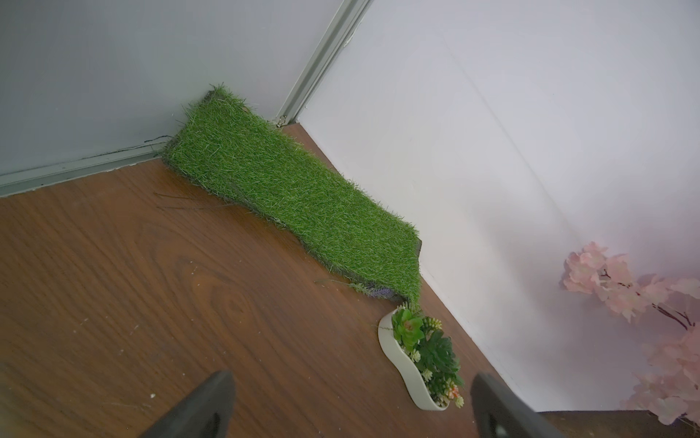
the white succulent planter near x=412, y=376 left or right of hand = right
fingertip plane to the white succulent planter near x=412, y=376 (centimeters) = 18.4
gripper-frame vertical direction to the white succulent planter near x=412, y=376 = down
